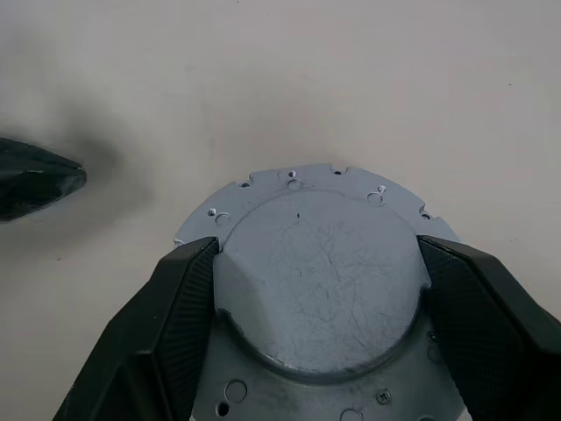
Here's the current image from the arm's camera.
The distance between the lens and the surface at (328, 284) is 8.6 cm.
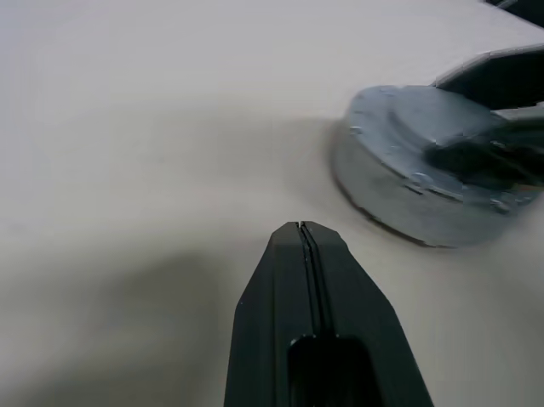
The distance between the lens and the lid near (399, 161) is 13.3 cm.
